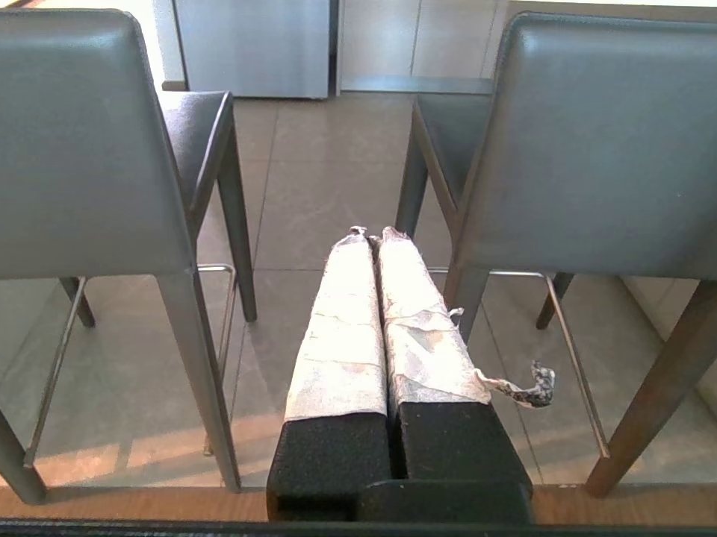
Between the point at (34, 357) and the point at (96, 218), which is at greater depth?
The point at (34, 357).
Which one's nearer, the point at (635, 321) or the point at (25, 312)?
The point at (25, 312).
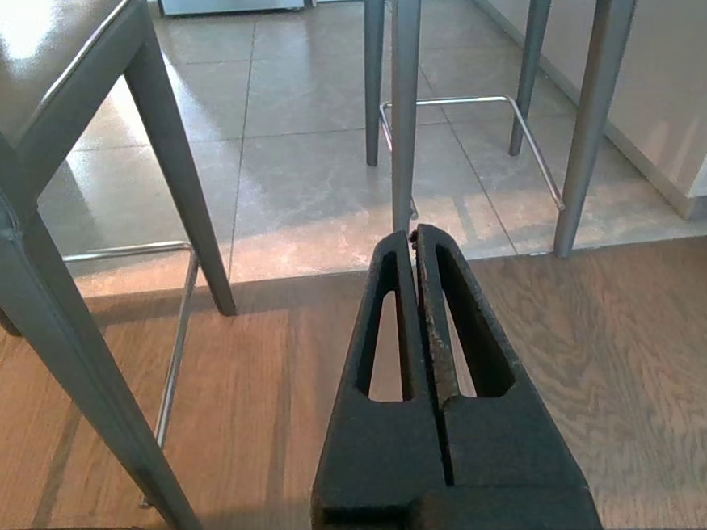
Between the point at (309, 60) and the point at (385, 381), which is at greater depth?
The point at (309, 60).
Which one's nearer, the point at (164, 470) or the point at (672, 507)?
The point at (164, 470).
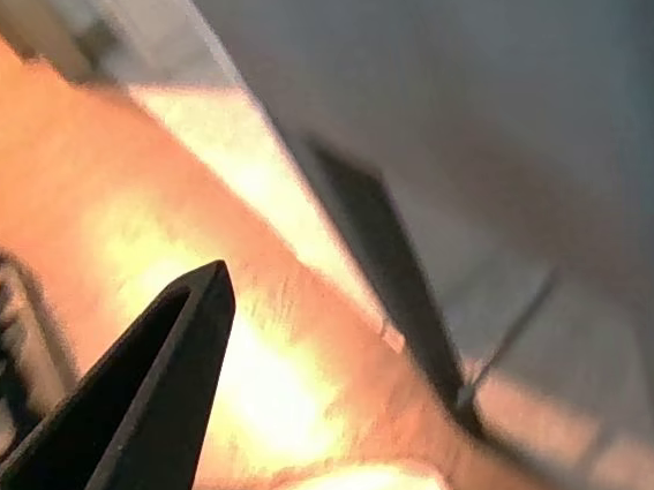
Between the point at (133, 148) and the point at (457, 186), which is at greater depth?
The point at (133, 148).
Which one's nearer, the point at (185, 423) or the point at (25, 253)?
The point at (185, 423).
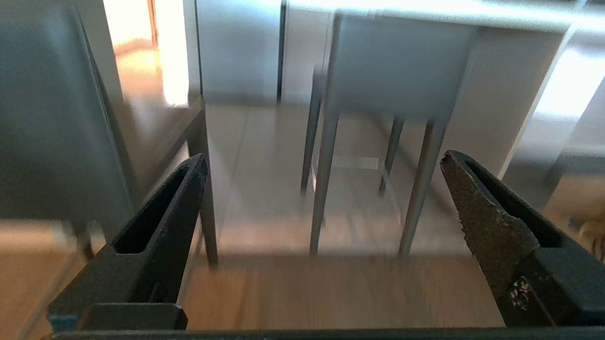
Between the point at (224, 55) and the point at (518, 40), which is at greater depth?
The point at (224, 55).
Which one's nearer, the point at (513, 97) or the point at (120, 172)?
The point at (120, 172).
